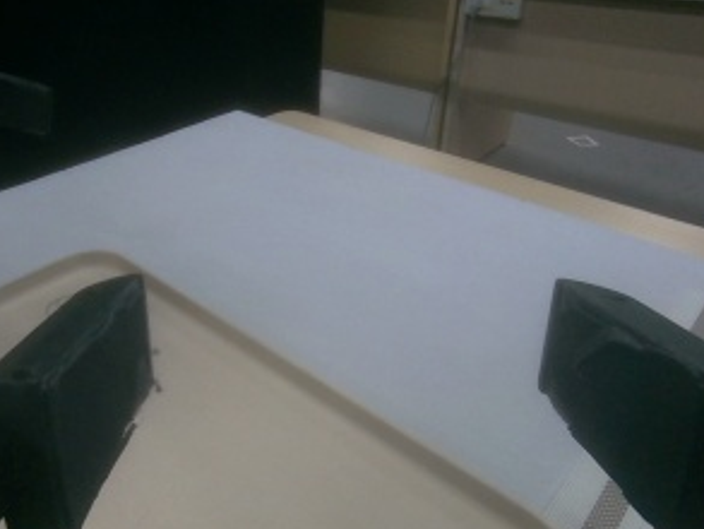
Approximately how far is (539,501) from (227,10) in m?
1.106

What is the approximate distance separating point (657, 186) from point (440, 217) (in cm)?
202.8

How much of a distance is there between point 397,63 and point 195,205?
1584mm

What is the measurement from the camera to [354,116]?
8.960 ft

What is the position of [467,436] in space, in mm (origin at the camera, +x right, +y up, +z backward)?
(59, -89, -277)

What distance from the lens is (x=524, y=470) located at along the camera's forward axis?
263mm

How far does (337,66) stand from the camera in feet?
6.644

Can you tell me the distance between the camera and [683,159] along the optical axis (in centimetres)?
237.6

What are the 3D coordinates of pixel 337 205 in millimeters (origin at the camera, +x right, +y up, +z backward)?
(-14, 54, -479)

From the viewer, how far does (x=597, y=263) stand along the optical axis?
1.363ft

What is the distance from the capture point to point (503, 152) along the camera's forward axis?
2.385 meters

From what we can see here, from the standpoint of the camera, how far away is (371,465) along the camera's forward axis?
0.255m

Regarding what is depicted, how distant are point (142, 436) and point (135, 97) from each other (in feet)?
2.825

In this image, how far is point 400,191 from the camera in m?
0.506

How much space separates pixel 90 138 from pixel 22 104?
0.736 meters

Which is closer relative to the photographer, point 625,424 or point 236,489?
point 625,424

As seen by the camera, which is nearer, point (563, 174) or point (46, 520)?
point (46, 520)

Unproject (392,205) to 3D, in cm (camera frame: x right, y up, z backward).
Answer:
(3.6, 5.3, -48.2)

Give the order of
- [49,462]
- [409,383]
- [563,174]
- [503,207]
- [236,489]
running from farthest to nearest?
1. [563,174]
2. [503,207]
3. [409,383]
4. [236,489]
5. [49,462]

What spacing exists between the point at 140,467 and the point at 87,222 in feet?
0.891

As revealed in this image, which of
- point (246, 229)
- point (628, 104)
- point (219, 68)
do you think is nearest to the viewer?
point (246, 229)

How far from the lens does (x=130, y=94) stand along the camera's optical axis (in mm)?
942
